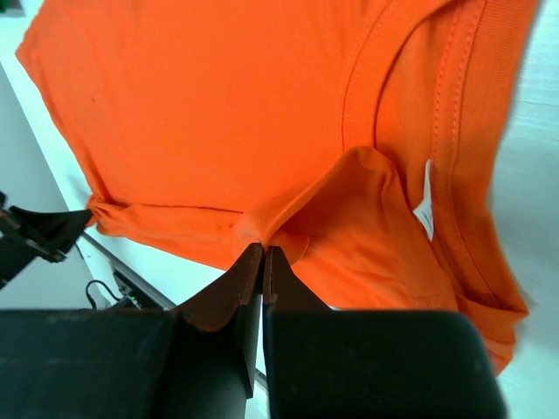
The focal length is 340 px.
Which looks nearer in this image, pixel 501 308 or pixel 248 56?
pixel 501 308

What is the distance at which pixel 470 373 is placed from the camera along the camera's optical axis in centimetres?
3.1

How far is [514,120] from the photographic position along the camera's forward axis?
0.494 feet

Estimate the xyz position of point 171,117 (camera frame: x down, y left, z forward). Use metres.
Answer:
(-0.093, 0.103, 0.326)

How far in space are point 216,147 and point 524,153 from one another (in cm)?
22.5

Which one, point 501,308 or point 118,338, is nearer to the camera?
point 118,338

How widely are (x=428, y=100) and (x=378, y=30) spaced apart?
0.143ft

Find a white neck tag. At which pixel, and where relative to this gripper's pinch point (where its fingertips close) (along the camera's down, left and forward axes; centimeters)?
(425,205), offset (-2.1, -7.6, 1.3)

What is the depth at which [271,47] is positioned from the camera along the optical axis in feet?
0.709

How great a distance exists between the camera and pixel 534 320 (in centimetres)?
18.6

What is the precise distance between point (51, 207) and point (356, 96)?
81.3cm

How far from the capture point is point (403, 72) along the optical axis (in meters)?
0.169

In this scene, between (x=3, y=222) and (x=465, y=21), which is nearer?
(x=465, y=21)

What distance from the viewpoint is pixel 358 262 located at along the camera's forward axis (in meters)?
0.245

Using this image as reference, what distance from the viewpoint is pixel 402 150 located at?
19.0 centimetres

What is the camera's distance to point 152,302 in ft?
2.177

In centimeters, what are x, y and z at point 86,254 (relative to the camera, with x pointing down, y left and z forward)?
(10.1, 48.8, 85.9)

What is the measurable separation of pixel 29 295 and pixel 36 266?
7.4 cm
